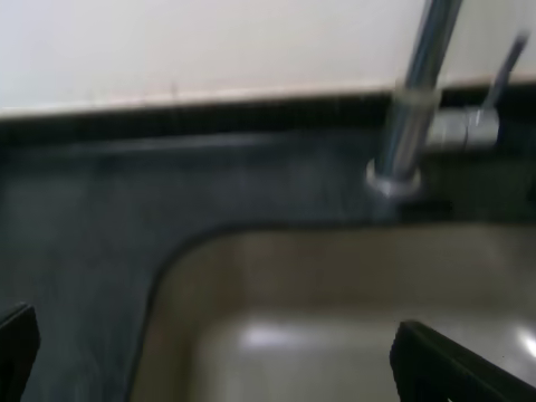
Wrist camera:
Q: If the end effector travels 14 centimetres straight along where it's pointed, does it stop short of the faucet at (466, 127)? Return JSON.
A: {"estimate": true}
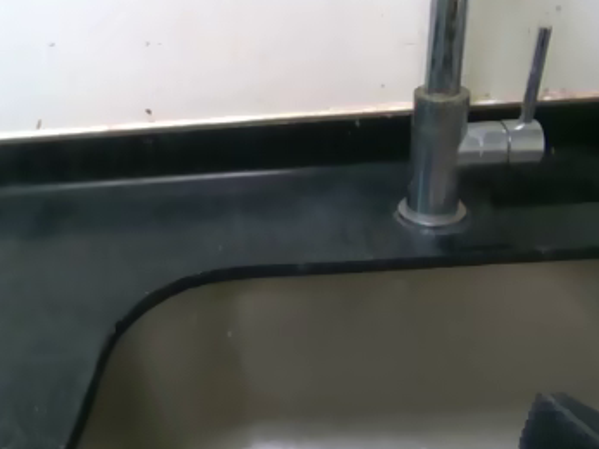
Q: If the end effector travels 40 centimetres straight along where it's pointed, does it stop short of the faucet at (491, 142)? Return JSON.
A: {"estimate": false}
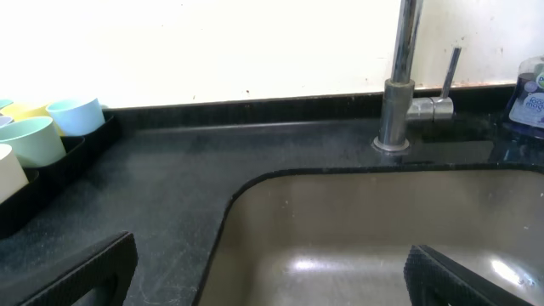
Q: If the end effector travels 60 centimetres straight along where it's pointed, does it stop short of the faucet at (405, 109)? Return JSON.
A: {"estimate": false}
